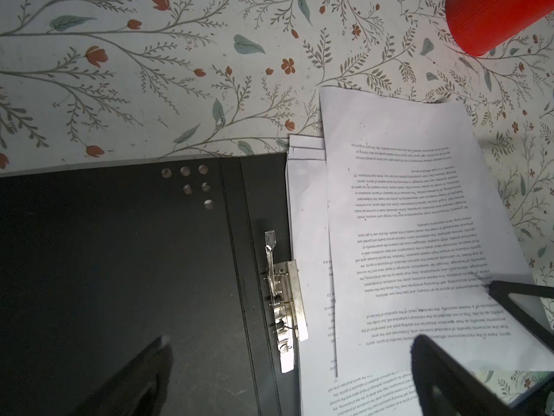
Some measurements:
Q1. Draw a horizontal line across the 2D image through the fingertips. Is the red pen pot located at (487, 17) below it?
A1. no

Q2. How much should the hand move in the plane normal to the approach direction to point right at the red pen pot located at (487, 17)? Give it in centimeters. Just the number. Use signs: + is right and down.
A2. [+26.0, -15.5]

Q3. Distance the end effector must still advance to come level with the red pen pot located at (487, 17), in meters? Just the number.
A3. 0.324

